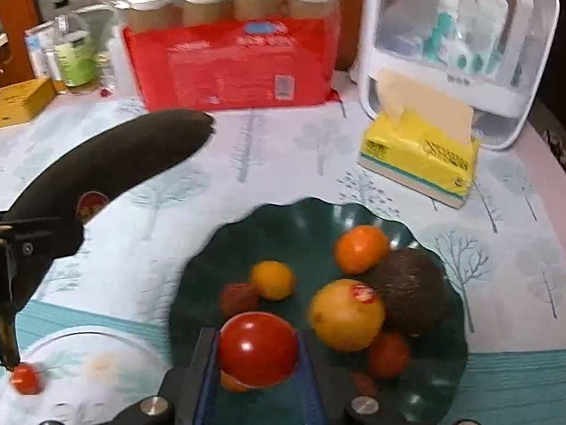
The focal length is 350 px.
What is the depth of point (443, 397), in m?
0.212
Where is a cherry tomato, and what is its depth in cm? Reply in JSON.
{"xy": [257, 345], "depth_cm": 11.0}
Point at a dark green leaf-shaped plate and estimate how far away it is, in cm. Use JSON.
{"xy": [260, 423], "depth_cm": 22.3}
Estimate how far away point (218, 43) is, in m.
0.386
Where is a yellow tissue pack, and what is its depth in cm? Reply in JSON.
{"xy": [420, 143], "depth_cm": 34.0}
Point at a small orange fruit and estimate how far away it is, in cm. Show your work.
Location: (363, 247)
Opposite edges: (337, 264), (383, 233)
Size in pixels = sqrt((383 - 337)**2 + (264 - 233)**2) = 55 px
Physical size ~ 4.7 cm
Depth = focal length * physical size / size in pixels = 350 * 4.7 / 55 = 29.9 cm
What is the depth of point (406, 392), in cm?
22.6
